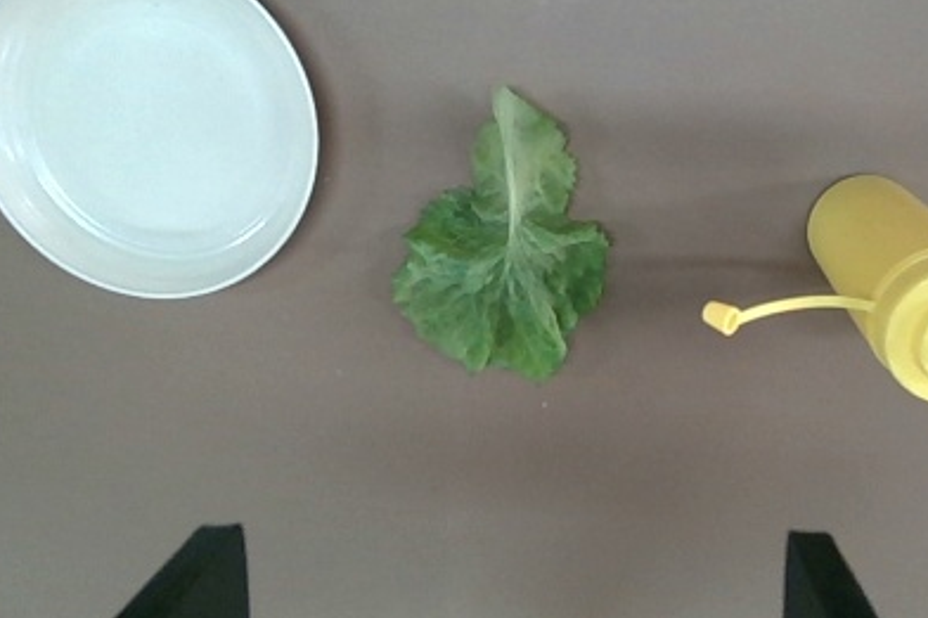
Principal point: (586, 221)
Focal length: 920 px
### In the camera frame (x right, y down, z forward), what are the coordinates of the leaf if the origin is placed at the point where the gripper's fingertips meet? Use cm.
-3.9, -2.8, 35.9

